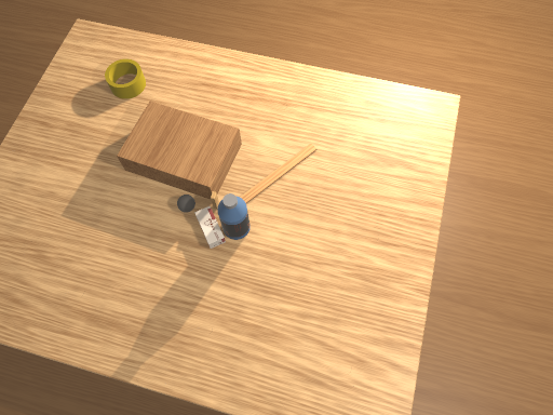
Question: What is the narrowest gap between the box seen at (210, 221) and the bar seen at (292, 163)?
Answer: Approx. 4.5 cm.

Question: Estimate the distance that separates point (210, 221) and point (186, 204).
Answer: Approx. 6.9 cm.

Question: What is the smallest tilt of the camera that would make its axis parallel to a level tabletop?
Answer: Approx. 64 deg.

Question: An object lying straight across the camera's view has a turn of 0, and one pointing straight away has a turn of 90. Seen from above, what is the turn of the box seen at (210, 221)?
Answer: Approx. 65 deg.

